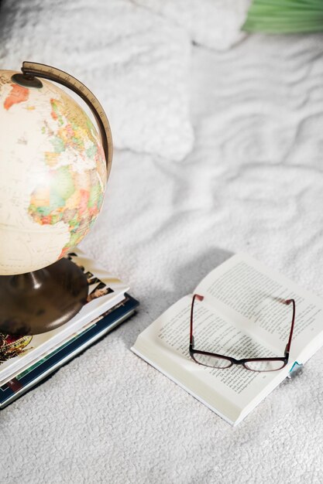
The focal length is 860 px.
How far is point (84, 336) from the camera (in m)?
1.198
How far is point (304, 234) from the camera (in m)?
1.404
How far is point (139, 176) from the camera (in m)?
1.512
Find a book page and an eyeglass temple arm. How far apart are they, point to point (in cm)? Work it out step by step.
Book page: pixel (212, 339), depth ≈ 118.0 cm
Eyeglass temple arm: pixel (292, 327), depth ≈ 115.6 cm
Gap in the image plane ≈ 10.8 cm
Depth gap = 118.0 - 115.6 = 2.4 cm
Straight-line distance = √(gap in the image plane² + depth gap²) = √(10.8² + 2.4²) = 11.1 cm
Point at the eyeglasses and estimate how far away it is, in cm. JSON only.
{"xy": [232, 361], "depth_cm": 113.0}
